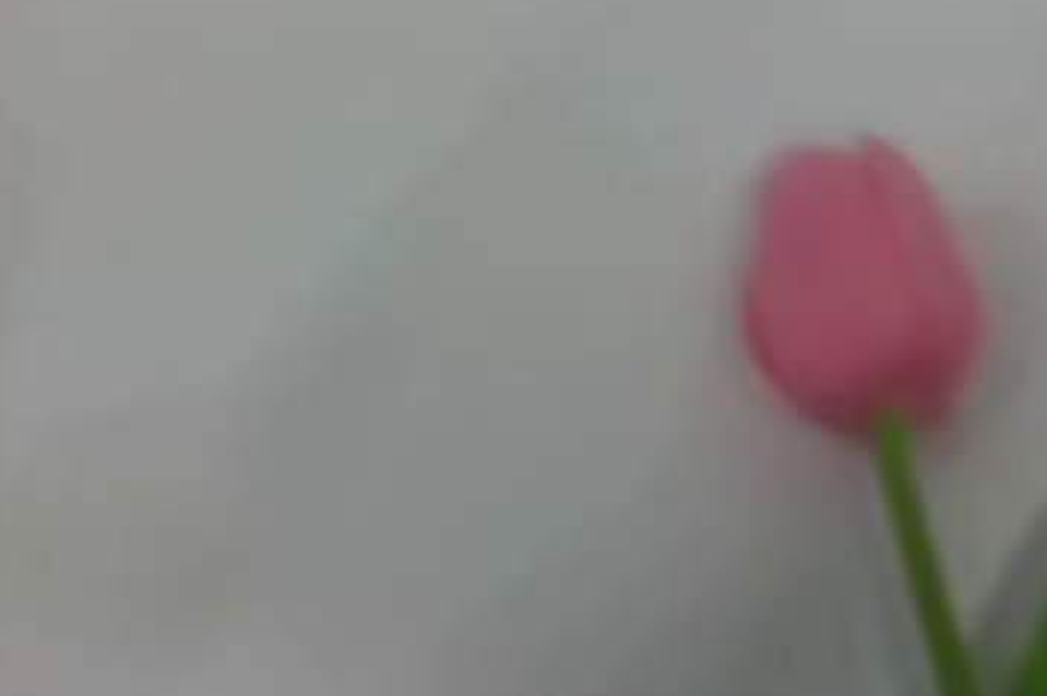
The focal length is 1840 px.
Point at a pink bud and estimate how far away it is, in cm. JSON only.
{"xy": [864, 292], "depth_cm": 27.4}
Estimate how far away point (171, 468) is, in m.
0.314
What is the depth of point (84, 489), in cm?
31.5
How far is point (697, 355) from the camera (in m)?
0.306
